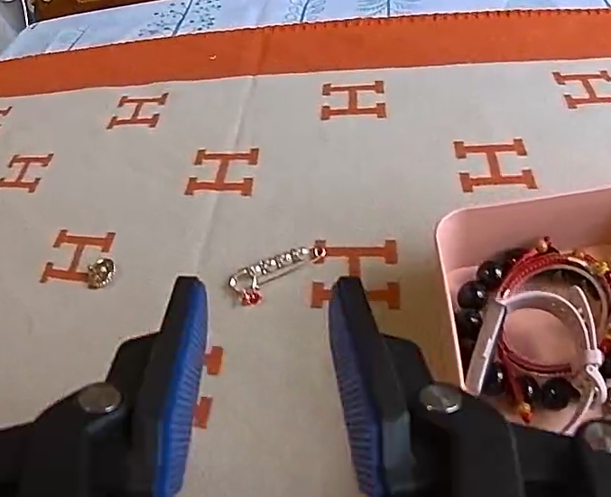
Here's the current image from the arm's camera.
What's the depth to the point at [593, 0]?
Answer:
421 millimetres
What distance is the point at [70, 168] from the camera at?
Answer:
389 millimetres
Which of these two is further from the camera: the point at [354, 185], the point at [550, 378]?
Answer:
The point at [354, 185]
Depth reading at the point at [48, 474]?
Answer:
65 millimetres
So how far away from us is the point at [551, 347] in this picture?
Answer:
241 millimetres
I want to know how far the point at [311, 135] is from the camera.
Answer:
366 millimetres
